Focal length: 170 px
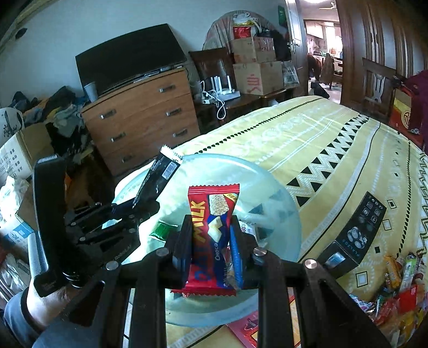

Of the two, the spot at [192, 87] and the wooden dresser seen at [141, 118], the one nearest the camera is the wooden dresser seen at [141, 118].
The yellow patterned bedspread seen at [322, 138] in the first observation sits 22.7 inches from the camera.
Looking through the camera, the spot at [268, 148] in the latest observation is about 22.4 inches away.
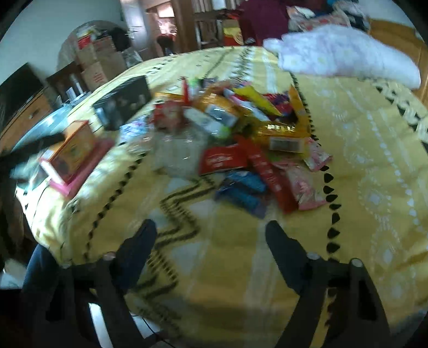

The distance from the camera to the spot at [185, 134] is 11.6 inches.
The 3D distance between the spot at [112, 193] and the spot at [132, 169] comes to 2.3 inches.
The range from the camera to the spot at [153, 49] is 81.5 inches.
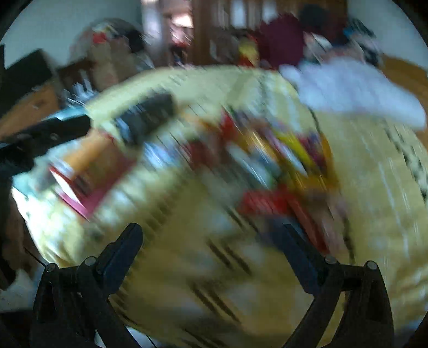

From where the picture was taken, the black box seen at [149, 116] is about 15.7 inches away.
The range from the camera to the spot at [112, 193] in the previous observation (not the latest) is 10.1 inches.
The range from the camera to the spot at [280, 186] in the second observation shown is 8.1 inches.
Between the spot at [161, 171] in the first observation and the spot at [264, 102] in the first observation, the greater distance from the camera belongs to the spot at [264, 102] in the first observation.
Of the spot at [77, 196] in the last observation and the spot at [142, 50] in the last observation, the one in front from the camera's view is the spot at [77, 196] in the last observation.
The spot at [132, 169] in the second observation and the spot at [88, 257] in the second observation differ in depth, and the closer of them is the spot at [88, 257] in the second observation.
